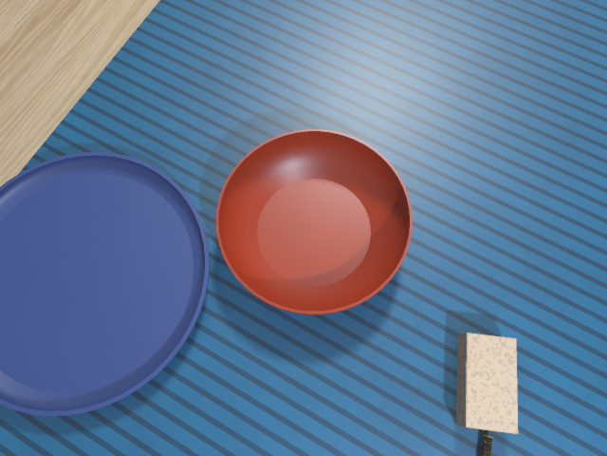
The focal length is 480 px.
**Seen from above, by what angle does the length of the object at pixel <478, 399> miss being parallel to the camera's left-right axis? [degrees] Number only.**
83

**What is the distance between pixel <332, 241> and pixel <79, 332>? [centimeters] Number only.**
24.8

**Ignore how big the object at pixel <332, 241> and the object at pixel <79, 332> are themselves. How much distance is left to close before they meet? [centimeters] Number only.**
1.9

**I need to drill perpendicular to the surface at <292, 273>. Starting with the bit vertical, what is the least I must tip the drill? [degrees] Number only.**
0

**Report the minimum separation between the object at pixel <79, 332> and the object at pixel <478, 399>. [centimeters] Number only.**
23.0

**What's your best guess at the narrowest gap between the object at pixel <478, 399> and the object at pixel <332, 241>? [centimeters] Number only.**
7.8

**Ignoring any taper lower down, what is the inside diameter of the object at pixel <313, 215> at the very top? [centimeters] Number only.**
17.0

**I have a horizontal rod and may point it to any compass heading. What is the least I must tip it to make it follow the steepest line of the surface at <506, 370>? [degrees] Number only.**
0

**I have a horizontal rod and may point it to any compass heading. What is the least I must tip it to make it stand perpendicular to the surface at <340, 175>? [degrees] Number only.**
58

